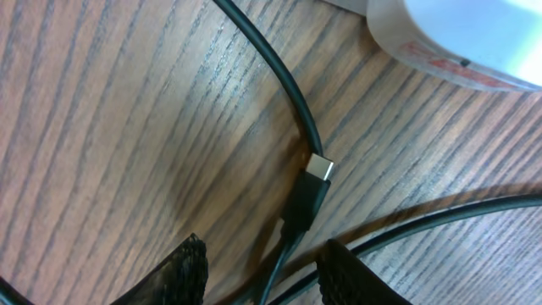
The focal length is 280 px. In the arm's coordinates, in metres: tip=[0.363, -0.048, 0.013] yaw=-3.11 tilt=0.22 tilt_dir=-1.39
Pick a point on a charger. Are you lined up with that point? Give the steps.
Charger: at (307, 193)
Going straight down, the gripper lands at: (270, 221)
Offset right in the image ≈ 0.014 m
Offset up in the image ≈ 0.018 m
Image right, in the arm's axes = (cos(yaw), sin(yaw)) = (cos(-3.11), sin(-3.11)) = (-1.000, -0.032)
Image up, in the arm's axes = (-sin(yaw), cos(yaw)) = (0.032, -1.000)
Move = offset right · image right + offset up · image up = 0.014 · (-1.000, -0.032) + 0.018 · (0.032, -1.000) = (-0.013, -0.018) m
Target = tip + move = (0.363, -0.048) + (-0.013, -0.018) = (0.350, -0.066) m
Distance to move = √((-0.013)² + (-0.018)²) = 0.022 m
Lined up (within 0.02 m)? 0.022 ≥ 0.02, so no
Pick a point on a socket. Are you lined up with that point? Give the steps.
Socket: at (457, 42)
Going straight down, the gripper lands at: (270, 221)
Offset right in the image ≈ 0.036 m
Offset up in the image ≈ 0.064 m
Image right, in the arm's axes = (cos(yaw), sin(yaw)) = (cos(-3.11), sin(-3.11)) = (-1.000, -0.032)
Image up, in the arm's axes = (-sin(yaw), cos(yaw)) = (0.032, -1.000)
Move = offset right · image right + offset up · image up = 0.036 · (-1.000, -0.032) + 0.064 · (0.032, -1.000) = (-0.034, -0.065) m
Target = tip + move = (0.363, -0.048) + (-0.034, -0.065) = (0.329, -0.113) m
Distance to move = √((-0.034)² + (-0.065)²) = 0.073 m
Lined up (within 0.02 m)? 0.073 ≥ 0.02, so no
